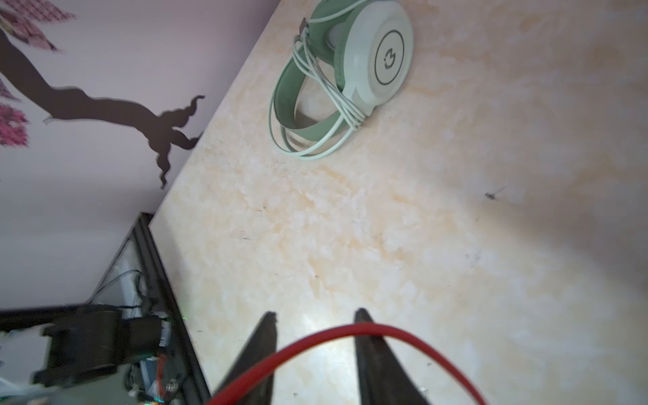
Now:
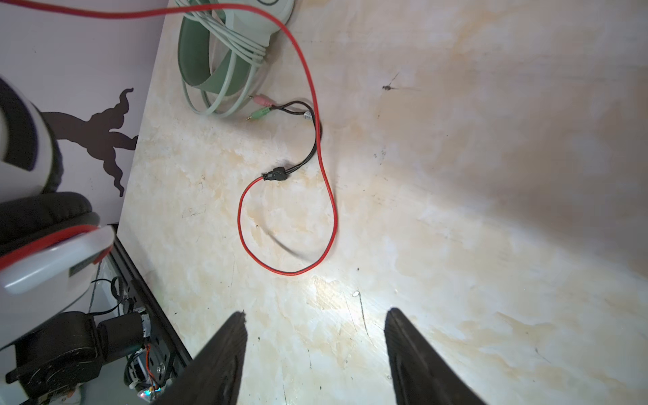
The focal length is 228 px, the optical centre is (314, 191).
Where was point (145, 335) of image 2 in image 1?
[161, 344]
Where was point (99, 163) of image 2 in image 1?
[154, 155]
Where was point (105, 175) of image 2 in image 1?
[155, 167]
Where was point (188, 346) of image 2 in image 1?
[206, 372]
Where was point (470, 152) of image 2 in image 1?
[579, 292]
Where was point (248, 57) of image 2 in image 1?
[350, 121]
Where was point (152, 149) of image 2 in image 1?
[211, 159]
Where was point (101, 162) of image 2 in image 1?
[156, 154]
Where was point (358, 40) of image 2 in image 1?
[465, 141]
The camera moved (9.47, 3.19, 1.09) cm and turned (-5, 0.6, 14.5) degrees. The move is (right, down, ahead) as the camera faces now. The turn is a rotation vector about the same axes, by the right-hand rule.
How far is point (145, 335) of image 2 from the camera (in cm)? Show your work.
Match in image 1: (161, 344)
Lens distortion: small, but non-square pixels can throw off triangulation
Depth by eye ≈ 39.2 cm
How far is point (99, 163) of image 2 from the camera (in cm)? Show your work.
Match in image 1: (154, 155)
Lens distortion: small
Corrected for the turn = (154, 155) rotated by (5, -0.6, -14.5) degrees = (142, 177)
Shift in x = 142 − 99 = 43 px
Pixels from centre = 142 − 314 = -172 px
Depth = (focal length × move right − pixels from centre × move ahead) / shift = (228 × 9.47 − (-172) × 1.09) / 43 = (2159.16 − (-187.48)) / 43 = 2346.64 / 43 = 54.6 cm
